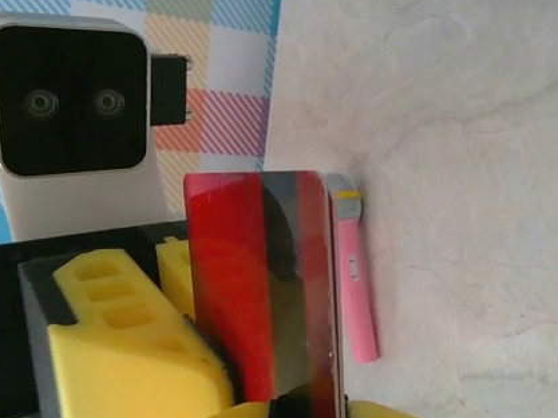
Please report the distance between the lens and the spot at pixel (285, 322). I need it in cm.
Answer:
~8.4 centimeters
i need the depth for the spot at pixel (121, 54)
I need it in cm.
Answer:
~15.4 centimeters
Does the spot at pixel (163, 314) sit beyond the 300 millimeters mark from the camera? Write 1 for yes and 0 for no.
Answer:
0
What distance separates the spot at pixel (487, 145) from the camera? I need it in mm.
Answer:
~364 millimeters
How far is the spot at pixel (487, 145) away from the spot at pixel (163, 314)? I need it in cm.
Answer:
~30.9 centimeters
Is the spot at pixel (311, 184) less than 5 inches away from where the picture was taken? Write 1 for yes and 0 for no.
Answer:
1
